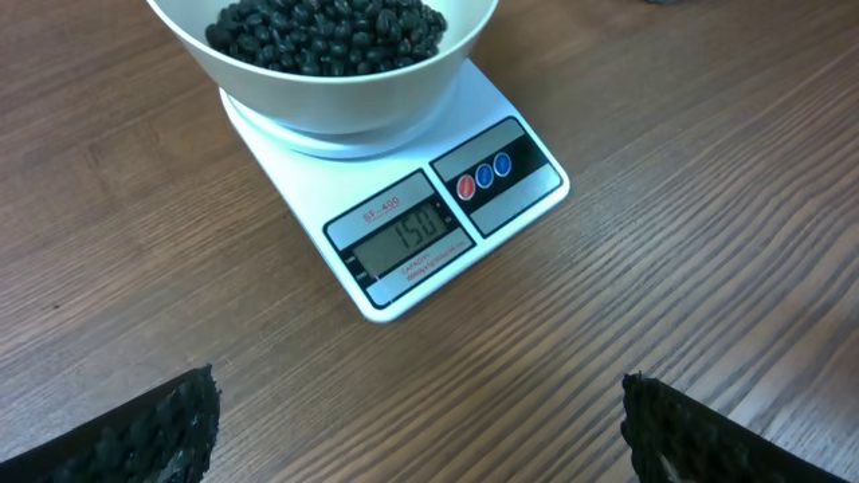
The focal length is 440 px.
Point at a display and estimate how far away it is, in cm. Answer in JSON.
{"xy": [419, 228], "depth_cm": 24.4}
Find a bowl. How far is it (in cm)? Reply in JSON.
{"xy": [317, 105], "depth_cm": 18.5}
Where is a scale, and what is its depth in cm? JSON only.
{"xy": [410, 195], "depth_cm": 24.8}
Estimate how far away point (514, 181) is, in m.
0.264
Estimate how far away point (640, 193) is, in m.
0.295
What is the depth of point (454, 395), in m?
0.234
